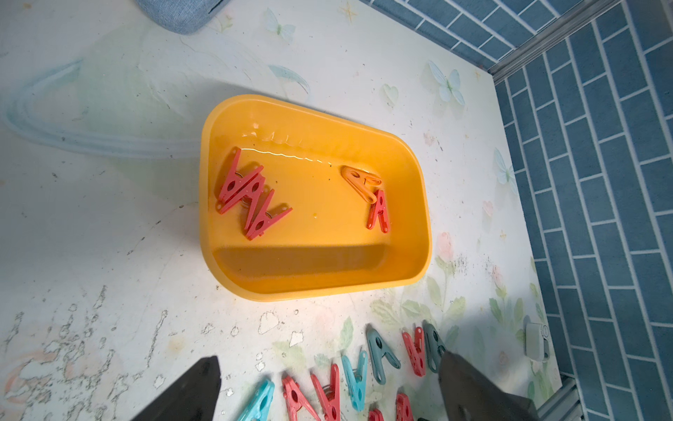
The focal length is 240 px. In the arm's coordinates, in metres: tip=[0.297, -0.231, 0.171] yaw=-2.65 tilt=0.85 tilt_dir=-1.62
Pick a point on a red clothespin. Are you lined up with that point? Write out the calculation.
Red clothespin: at (414, 347)
Where the gripper would land if it went straight down: (246, 314)
Error right in the image ≈ 0.216 m
Error up in the image ≈ -0.050 m
Image right, in the arm's axes = (cos(yaw), sin(yaw)) = (cos(-2.65), sin(-2.65)) = (-0.882, -0.472)
Image up, in the arm's axes = (-sin(yaw), cos(yaw)) = (0.472, -0.882)
Move = error right × image right + error up × image up = 0.216 × (-0.882, -0.472) + (-0.050) × (0.472, -0.882) = (-0.214, -0.058) m
New position = tip + move = (0.297, -0.231) + (-0.214, -0.058) = (0.083, -0.289) m
Length of the move = √((-0.214)² + (-0.058)²) = 0.222 m
Lined up (within 0.02 m)? 0.222 ≥ 0.02, so no
